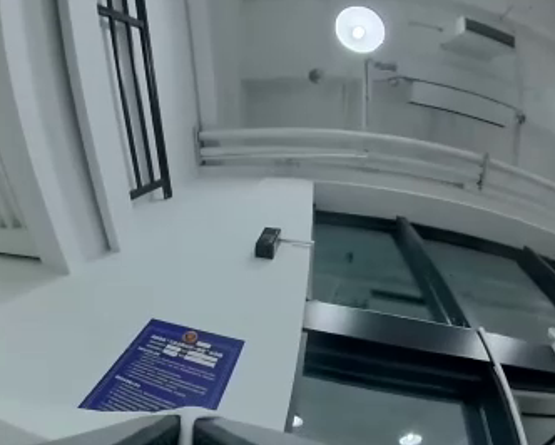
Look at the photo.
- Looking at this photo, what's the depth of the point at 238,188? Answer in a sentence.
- It's 7.8 feet away.
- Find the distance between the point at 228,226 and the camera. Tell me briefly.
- Somewhere near 4.7 feet.
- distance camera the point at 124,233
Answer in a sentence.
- I'd estimate 3.9 feet.
